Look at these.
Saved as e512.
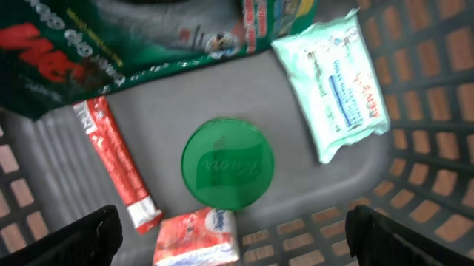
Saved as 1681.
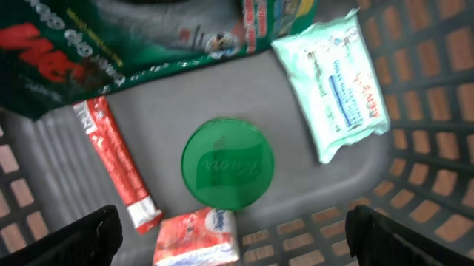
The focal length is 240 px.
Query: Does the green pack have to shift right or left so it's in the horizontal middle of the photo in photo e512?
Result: left
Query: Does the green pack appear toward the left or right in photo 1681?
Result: right
